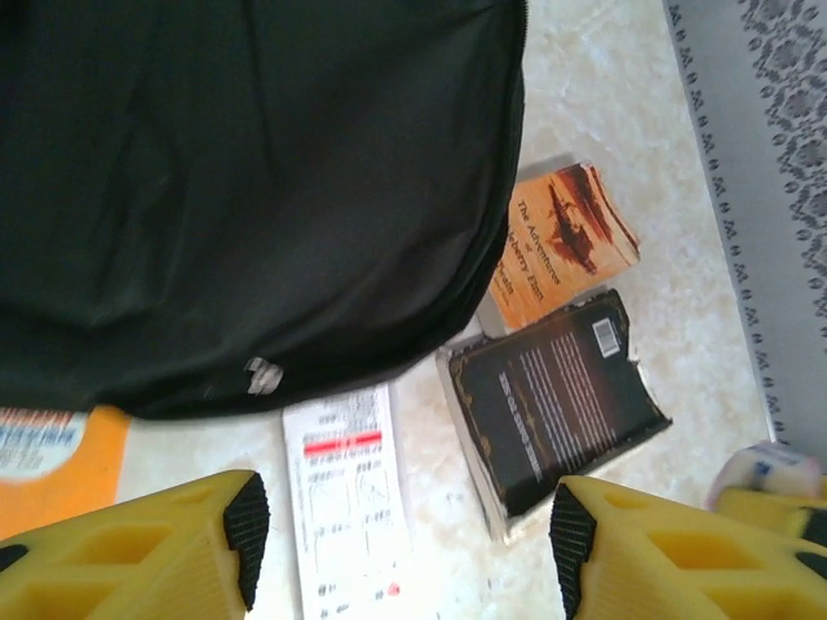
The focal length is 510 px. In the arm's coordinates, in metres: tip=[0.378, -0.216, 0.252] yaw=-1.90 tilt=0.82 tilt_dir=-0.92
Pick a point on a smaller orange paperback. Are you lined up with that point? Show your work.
Smaller orange paperback: at (569, 239)
Where the gripper would land if lowered straight down: (198, 442)
Error right in the image: about 0.277 m
Error up in the image: about 0.163 m
Image right, in the arm's axes = (cos(yaw), sin(yaw)) = (cos(-1.90), sin(-1.90)) = (-0.323, -0.946)
Image up, in the arm's axes = (-sin(yaw), cos(yaw)) = (0.946, -0.323)
Move = error right * image right + error up * image up = 0.277 * (-0.323, -0.946) + 0.163 * (0.946, -0.323) = (0.065, -0.315) m
Goal = tip + move = (0.378, -0.216) + (0.065, -0.315) = (0.443, -0.531) m
Distance to move = sqrt(0.065^2 + (-0.315)^2) = 0.322 m
Lined up (within 0.02 m)? 0.322 >= 0.02, so no
